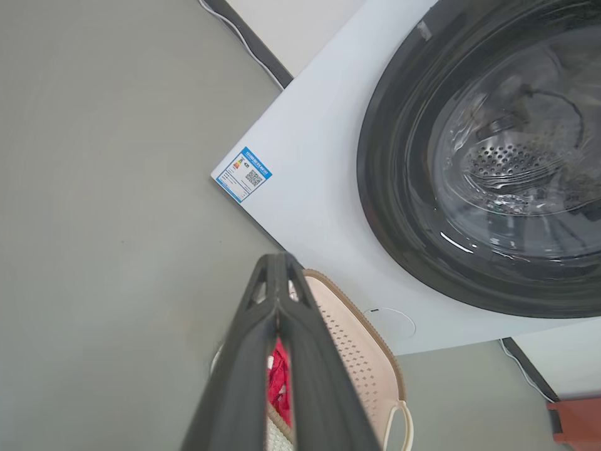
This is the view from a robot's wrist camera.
Prompt: Which is the closer of the two, pixel (513, 44) or the basket at (364, 351)?
Response: Pixel (513, 44)

Prompt: Depth to pixel (556, 246), please.
Response: 484 mm

Prompt: Depth to pixel (531, 344), please.
Response: 1133 mm

Prompt: Of pixel (545, 79) and pixel (196, 215), which has the smaller depth?
Response: Pixel (545, 79)

